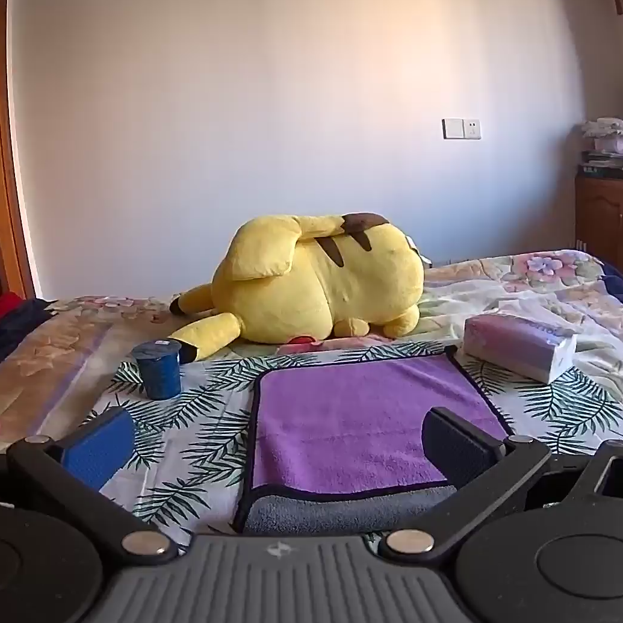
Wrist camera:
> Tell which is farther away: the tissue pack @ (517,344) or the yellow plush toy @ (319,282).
yellow plush toy
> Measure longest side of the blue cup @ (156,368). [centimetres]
7.9
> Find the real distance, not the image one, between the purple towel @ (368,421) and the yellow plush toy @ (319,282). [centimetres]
33.6
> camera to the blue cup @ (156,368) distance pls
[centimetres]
56.2
